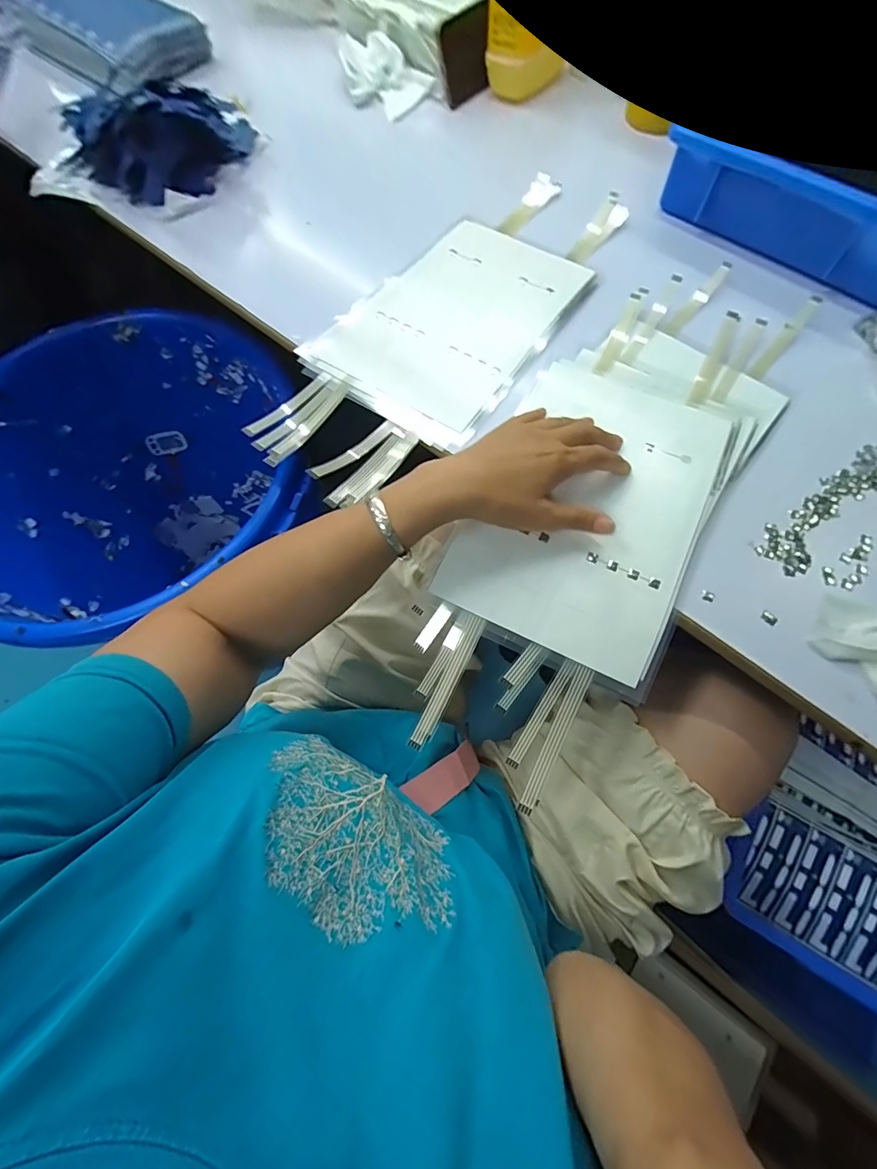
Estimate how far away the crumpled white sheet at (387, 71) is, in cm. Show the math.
Endpoints: (339, 36), (418, 105)
Real span ≈ 14.1 cm
Apparent span = sqrt((418 - 339)^2 + (105 - 36)^2) = 105 px
Focal length ≈ 450 px
Distance = focal length * real span / apparent span = 450 * 14.1 / 105 = 60.4 cm
